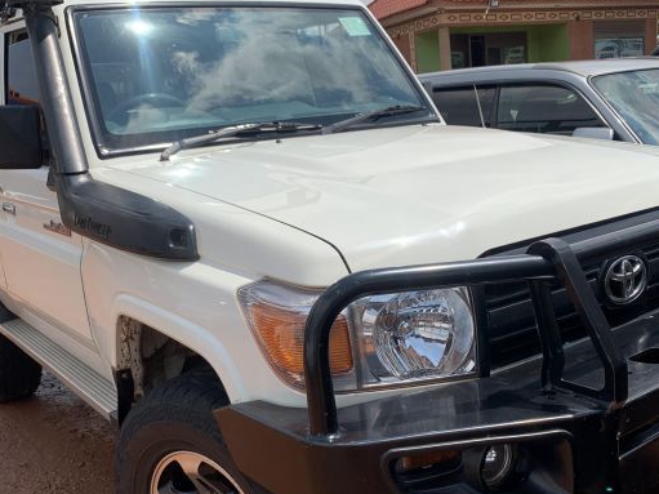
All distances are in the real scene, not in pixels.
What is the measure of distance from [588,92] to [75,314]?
343 cm

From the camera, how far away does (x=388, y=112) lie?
3490 mm

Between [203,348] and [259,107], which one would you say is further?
[259,107]

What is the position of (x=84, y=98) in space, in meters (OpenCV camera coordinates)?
(-0.88, -0.53, 3.03)

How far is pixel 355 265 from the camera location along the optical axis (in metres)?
1.95

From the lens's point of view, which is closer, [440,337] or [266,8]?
[440,337]

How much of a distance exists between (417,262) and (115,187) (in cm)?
118

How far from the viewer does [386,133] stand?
330 cm

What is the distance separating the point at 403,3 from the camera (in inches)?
917

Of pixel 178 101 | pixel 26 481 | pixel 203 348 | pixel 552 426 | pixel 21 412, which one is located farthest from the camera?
pixel 21 412

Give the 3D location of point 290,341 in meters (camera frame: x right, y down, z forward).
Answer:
(-0.09, 0.23, 2.01)

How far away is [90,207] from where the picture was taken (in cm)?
268

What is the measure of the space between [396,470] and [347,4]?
105 inches

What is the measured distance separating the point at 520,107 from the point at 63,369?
11.5 ft

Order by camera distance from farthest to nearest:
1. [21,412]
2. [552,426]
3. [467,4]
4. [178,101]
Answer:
[467,4] > [21,412] > [178,101] > [552,426]

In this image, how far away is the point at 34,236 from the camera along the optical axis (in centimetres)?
350

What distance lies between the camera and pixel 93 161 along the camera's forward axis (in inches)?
116

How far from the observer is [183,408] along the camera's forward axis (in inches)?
92.6

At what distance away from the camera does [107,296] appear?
280 centimetres

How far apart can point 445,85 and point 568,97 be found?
113 centimetres

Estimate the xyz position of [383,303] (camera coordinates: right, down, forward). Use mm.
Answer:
(132, 138, 1996)

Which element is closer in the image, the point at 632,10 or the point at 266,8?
the point at 266,8

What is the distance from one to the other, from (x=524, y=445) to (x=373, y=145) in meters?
1.47
